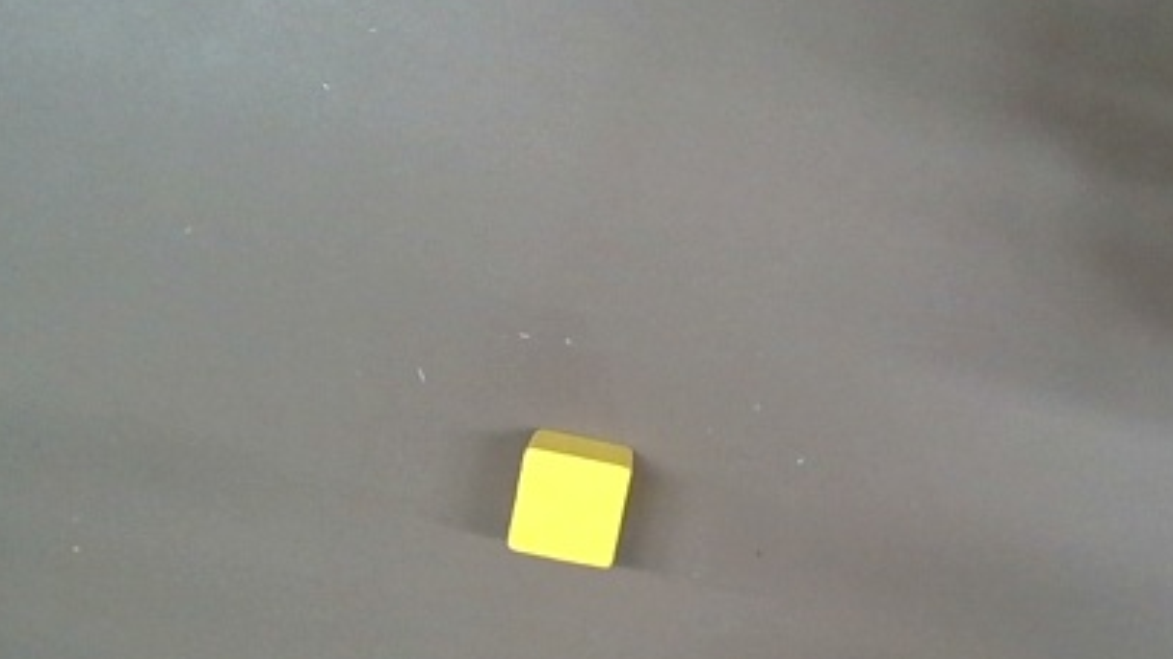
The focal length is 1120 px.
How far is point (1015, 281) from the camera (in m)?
0.560
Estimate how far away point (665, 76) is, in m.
0.534
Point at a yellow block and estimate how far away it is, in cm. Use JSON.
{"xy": [573, 478], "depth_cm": 51.5}
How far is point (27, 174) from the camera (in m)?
0.523
